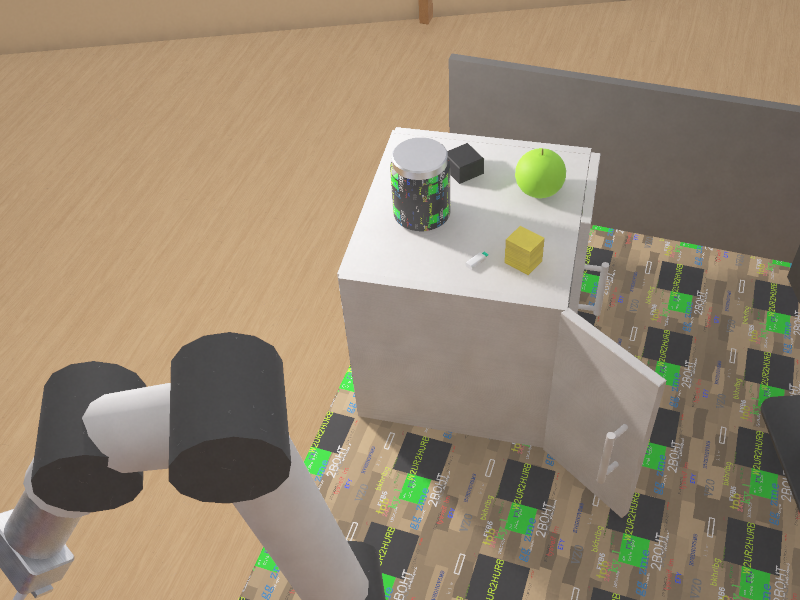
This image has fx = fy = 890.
the spot at pixel (121,524) camera depth - 2.22 meters.
the spot at pixel (8,74) to the jar located at (420,184) depth separation - 2.43 meters.
the block located at (465,163) observed depth - 1.28 meters.
3D distance between the block located at (465,163) and the jar located at (420,184) - 0.14 meters.
distance from camera to the spot at pixel (353,181) - 3.05 meters.
lens-to-spot at pixel (467,386) distance - 1.29 meters.
depth margin the spot at pixel (553,64) over the spot at pixel (445,362) - 2.19 meters.
